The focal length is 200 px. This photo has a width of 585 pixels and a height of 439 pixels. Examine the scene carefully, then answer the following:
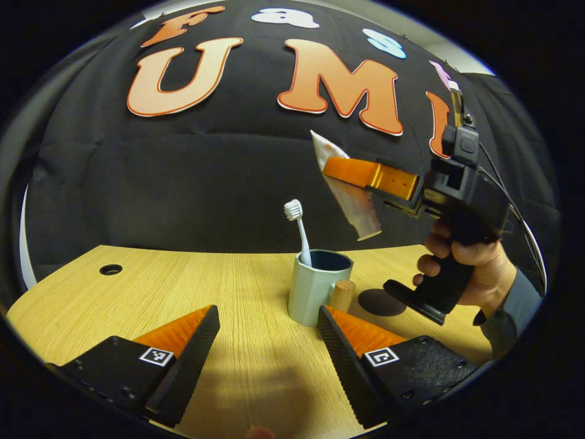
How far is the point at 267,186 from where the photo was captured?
1.441 feet

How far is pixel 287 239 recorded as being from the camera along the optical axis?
49.9 centimetres

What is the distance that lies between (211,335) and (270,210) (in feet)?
1.224

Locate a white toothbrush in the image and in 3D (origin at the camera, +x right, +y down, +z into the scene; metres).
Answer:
(305, 251), at (0.017, 0.046, 0.245)

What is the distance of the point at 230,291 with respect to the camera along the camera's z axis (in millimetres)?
309

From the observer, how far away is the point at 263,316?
0.831 feet

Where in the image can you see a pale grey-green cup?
[315,291]

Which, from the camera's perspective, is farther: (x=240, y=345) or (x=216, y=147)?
(x=216, y=147)

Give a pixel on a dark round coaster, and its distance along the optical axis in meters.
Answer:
[381,302], 0.306 meters

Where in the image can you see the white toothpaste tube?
(350, 195)

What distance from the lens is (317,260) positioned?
284 mm

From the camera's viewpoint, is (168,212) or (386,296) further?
(168,212)

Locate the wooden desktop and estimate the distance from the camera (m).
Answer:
(167, 286), 0.279 m

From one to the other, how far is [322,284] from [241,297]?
0.153 m

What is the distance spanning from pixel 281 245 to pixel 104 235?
0.519 m

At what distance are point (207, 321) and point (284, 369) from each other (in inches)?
5.07

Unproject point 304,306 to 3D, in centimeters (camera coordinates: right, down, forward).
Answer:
(2.0, 13.1, 23.7)

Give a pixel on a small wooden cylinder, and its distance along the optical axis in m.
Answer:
[342, 296], 0.188 m

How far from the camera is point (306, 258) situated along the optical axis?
244 millimetres

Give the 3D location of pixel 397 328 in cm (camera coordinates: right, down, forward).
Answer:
(17.6, 19.2, 23.2)

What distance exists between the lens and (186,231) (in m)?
0.425

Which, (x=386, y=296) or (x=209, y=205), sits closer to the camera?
(x=386, y=296)

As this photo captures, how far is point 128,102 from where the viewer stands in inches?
10.38
